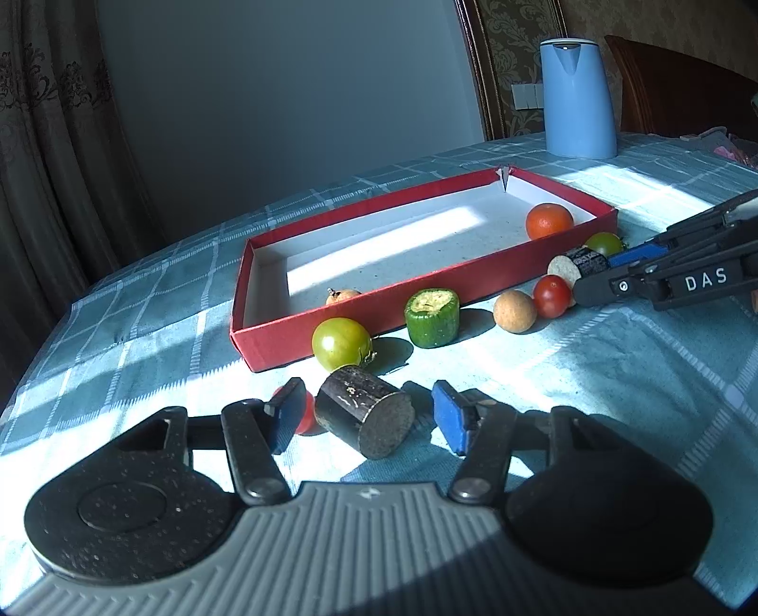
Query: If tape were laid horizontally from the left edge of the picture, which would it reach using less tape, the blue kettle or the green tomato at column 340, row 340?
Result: The green tomato.
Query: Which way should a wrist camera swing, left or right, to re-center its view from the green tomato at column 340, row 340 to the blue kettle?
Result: Right.
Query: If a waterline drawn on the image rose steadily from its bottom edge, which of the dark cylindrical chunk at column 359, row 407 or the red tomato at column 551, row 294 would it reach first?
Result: The dark cylindrical chunk.
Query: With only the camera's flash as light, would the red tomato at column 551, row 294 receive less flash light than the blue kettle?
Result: No.
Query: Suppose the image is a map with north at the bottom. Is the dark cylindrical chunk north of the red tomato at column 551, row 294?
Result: Yes.
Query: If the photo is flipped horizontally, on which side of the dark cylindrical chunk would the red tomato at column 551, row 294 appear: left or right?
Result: Left.
